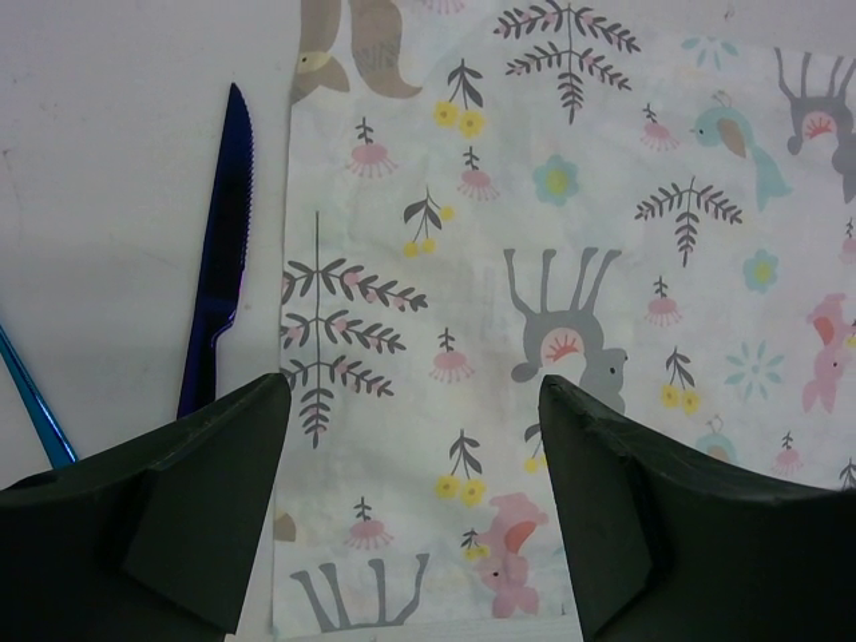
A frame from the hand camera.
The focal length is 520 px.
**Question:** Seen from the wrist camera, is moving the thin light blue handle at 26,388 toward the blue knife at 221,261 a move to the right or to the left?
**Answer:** right

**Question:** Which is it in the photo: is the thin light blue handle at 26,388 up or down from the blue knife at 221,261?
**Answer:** down

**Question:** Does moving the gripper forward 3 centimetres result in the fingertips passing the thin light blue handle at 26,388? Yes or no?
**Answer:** no

